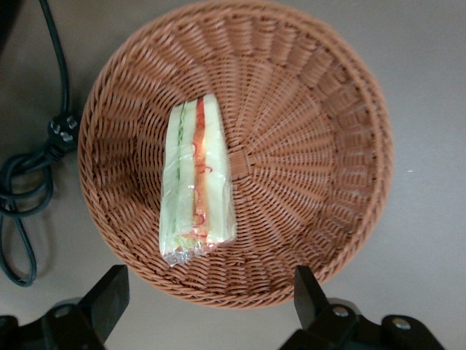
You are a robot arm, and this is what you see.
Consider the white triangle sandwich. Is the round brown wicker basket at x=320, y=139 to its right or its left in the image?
right
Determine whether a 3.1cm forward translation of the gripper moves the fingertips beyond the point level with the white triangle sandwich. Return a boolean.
false
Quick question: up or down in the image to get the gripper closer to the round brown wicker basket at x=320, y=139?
up
